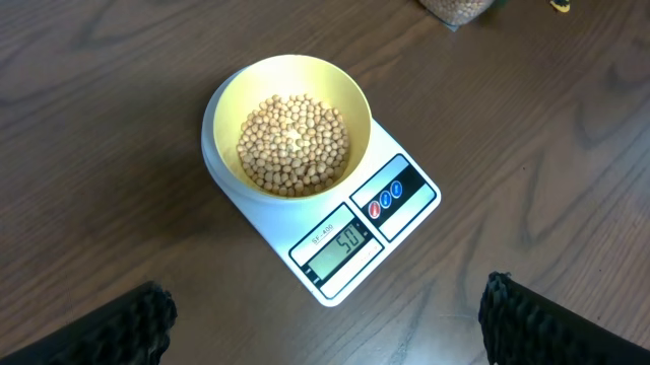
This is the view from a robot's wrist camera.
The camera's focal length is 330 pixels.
Is the bowl at [289, 73] within a radius of 0.52 m around the gripper fingertips?
a: No
b: Yes
=> b
What direction, left or right, puts the gripper in line with the scale at [391, 193]?
a: right
b: left
=> a
If the hand keeps moving straight where it points, how far until the fingertips are level with the scale at [391, 193]?
a: 0.090 m
b: 0.300 m
c: 0.201 m
d: 0.134 m
=> c
